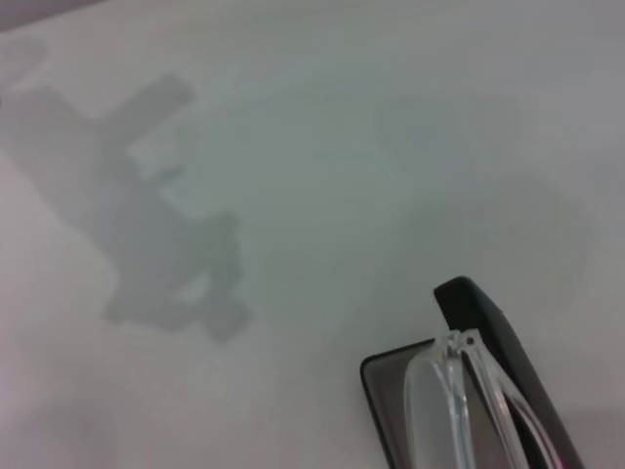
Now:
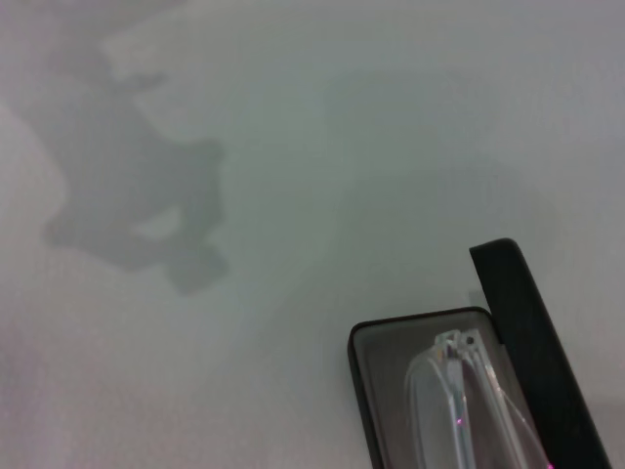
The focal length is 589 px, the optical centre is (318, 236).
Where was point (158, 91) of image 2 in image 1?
[178, 179]
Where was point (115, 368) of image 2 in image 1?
[169, 414]
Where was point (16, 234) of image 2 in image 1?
[79, 317]
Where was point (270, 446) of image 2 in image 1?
out of view
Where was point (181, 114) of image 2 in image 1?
[198, 196]
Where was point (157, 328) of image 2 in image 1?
[198, 377]
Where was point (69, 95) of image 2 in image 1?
[107, 194]
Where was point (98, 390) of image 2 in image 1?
[157, 433]
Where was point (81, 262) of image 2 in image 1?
[133, 331]
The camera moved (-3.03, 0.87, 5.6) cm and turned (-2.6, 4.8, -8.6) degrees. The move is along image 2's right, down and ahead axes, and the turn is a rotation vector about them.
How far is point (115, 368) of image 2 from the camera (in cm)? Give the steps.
Match in image 1: (169, 414)
Lens distortion: small
With the camera's turn undone = (169, 414) rotated by (2.6, -4.8, 8.6) degrees = (94, 361)
Disparity in x = 94 - 115 = -21 px
Pixels from centre = 94 - 318 = -224 px
Depth = (focal length · move right - pixels from centre · move ahead) / disparity = (589 · (-3.03) - (-224) · 5.6) / (-21) = (-1784.67 - (-1254.4)) / (-21) = -530.27 / (-21) = 25.3 cm
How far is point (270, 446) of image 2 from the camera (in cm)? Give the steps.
Match in image 1: out of view, so can't triangulate
Depth ≈ 23.7 cm
